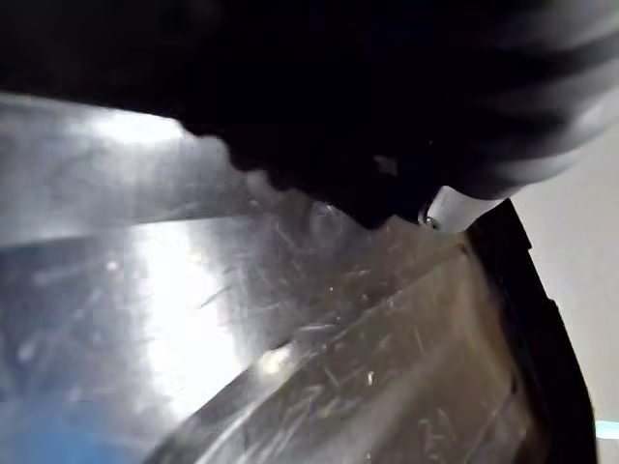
Operator: Given 4 in, is point (283, 197) nearer the camera than that?
Robot: Yep.
Operator: How far away from the viewer does point (385, 290) sit? A rough figure will do.
Robot: ~4 in.
Operator: Is distance camera to point (36, 209) smaller than 1 in?
Robot: Nope.
Operator: Point (328, 388) further away than point (481, 396)?
Robot: Nope.
Operator: From this vantage point, how far off is point (47, 162)? A rough figure will do.
Robot: ~2 in.
Operator: Distance between point (36, 209) and point (385, 290) please
A rough figure will do.
Robot: ~3 in.
